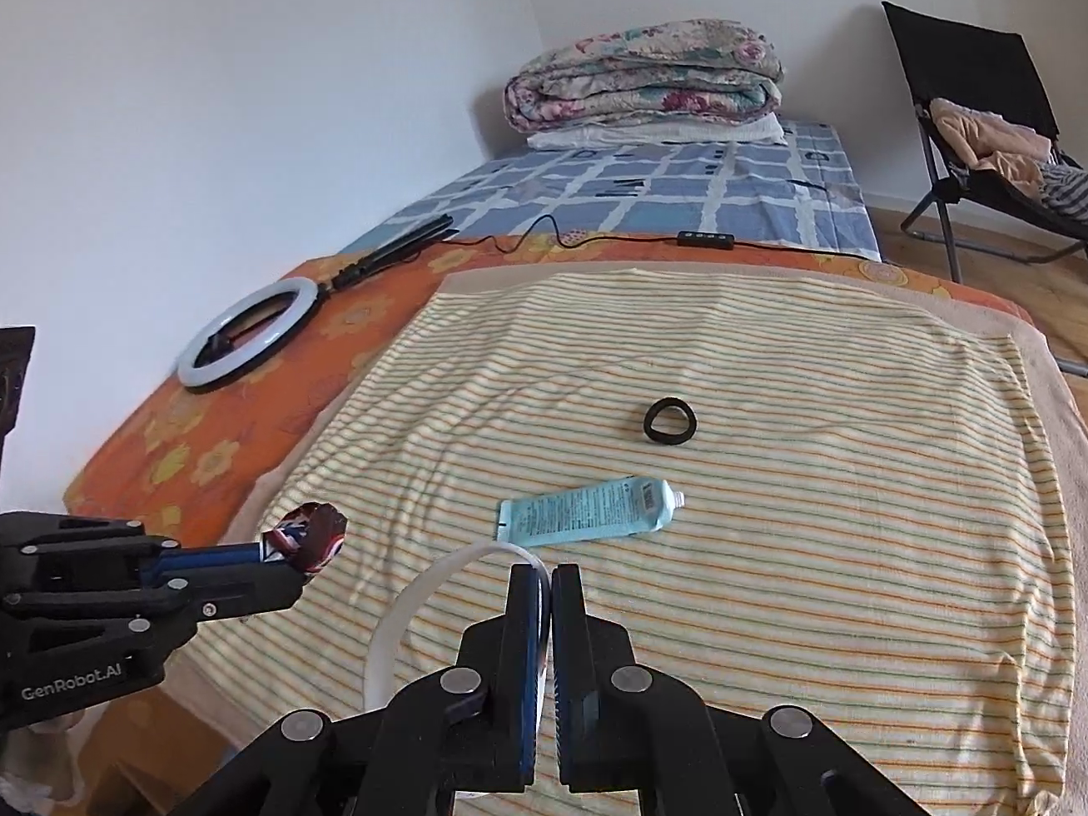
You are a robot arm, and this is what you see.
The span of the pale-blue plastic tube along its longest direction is 11.0 centimetres.
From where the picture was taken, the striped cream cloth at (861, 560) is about 23.2 centimetres away.
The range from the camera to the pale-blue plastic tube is 28.2 centimetres.
